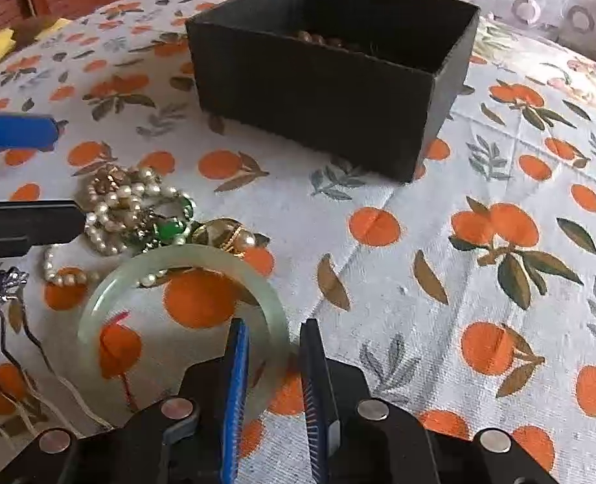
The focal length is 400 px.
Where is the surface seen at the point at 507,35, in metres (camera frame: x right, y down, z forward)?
(0.639, -0.609, 0.963)

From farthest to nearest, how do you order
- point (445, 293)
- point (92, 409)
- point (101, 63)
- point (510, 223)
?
point (101, 63) → point (510, 223) → point (445, 293) → point (92, 409)

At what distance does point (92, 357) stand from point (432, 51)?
25.0 cm

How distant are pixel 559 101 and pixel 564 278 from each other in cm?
17.0

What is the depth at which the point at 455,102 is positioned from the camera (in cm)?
22.6

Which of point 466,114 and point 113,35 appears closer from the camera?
point 466,114

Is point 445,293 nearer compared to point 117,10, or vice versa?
point 445,293

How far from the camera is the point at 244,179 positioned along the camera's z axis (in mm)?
180

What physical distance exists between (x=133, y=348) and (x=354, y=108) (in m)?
0.13

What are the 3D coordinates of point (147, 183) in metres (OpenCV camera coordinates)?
(-0.067, -0.026, 0.169)

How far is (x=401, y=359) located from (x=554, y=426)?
6.4 cm

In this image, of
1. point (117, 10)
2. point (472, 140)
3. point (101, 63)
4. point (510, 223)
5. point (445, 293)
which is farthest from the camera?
point (117, 10)

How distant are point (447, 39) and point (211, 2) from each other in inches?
9.89

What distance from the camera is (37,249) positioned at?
153 mm

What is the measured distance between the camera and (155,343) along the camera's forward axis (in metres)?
0.13

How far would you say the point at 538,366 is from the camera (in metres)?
0.12

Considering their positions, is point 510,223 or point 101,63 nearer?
point 510,223

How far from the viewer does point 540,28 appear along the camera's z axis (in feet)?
4.88

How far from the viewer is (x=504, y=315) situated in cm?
13.6

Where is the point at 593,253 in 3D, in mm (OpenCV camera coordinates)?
(143, 6, 154)

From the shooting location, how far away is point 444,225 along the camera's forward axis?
16.4 cm

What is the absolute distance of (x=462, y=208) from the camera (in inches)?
6.69

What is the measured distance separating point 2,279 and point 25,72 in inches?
9.86
